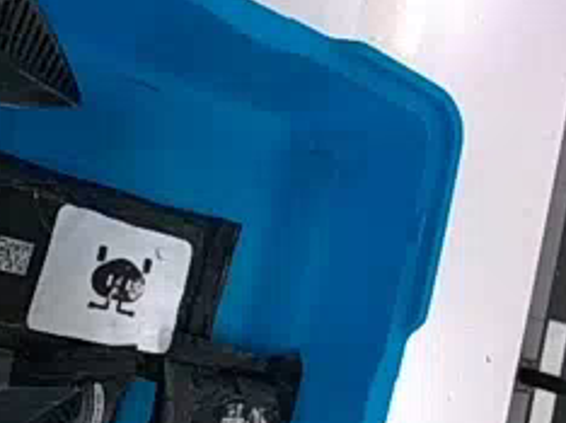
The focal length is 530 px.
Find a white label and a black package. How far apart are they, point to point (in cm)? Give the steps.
White label: pixel (117, 264), depth ≈ 24.7 cm
Black package: pixel (228, 390), depth ≈ 26.5 cm
Difference across the image ≈ 8.2 cm
Depth difference = 26.5 - 24.7 = 1.8 cm
Straight-line distance = sqrt(difference across the image^2 + depth difference^2) = sqrt(8.2^2 + 1.8^2) = 8.4 cm
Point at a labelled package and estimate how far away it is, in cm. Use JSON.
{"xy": [66, 264], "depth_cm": 23.5}
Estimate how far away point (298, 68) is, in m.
0.24
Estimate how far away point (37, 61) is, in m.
0.15
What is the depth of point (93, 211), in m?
0.24
